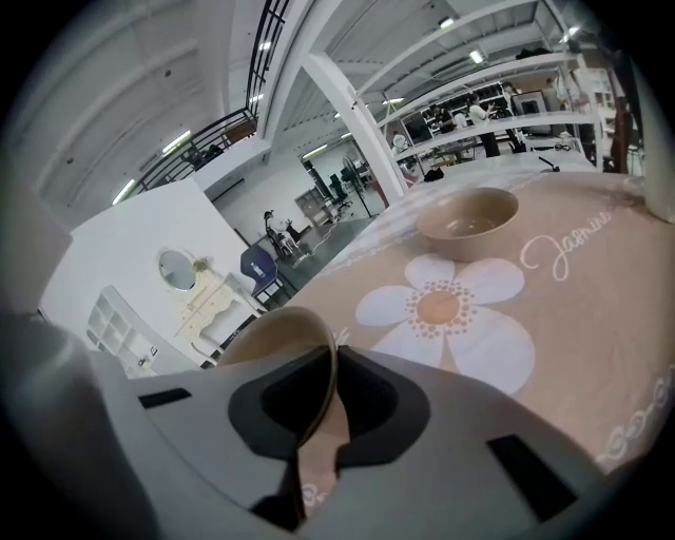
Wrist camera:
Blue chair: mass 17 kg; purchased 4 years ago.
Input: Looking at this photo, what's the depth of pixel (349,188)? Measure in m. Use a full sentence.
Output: Pixel (349,188) is at a depth of 6.02 metres.
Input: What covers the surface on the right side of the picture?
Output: A tablecloth with a floral print
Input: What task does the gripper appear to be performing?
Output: The gripper appears to be handling a bowl at a table.
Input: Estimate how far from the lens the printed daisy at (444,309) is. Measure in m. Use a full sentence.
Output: The printed daisy at (444,309) is at a depth of 0.13 metres.
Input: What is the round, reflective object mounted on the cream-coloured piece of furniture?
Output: It is the mirror of a dressing table.
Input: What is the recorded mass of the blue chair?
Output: The recorded mass of the blue chair is 17 kg.
